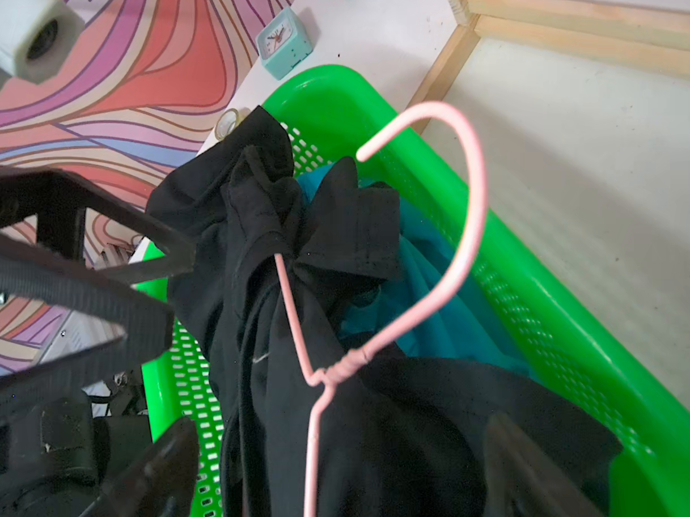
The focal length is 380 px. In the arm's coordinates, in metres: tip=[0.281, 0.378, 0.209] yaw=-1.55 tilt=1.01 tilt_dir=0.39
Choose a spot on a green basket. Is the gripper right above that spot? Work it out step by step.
Green basket: pixel (612, 368)
Spot straight below the gripper: (468, 429)
Error right in the picture ≈ 0.060 m
Error up in the picture ≈ 0.021 m
Picture right, in the arm's axes = (cos(yaw), sin(yaw)) = (cos(-1.55), sin(-1.55)) = (0.021, -1.000)
Picture up, in the arm's axes = (-sin(yaw), cos(yaw)) = (1.000, 0.021)
Move = error right × picture right + error up × picture up = 0.060 × (0.021, -1.000) + 0.021 × (1.000, 0.021) = (0.022, -0.060) m
Target = tip + move = (0.281, 0.378) + (0.022, -0.060) = (0.303, 0.318) m
Distance to move = √(0.022² + (-0.060)²) = 0.064 m
Lined up (within 0.02 m)? 0.064 ≥ 0.02, so no
